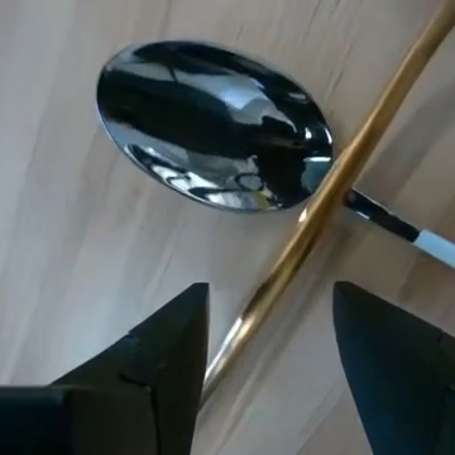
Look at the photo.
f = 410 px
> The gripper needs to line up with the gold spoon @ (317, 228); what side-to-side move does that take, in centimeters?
1.0 cm to the right
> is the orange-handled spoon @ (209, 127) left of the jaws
yes
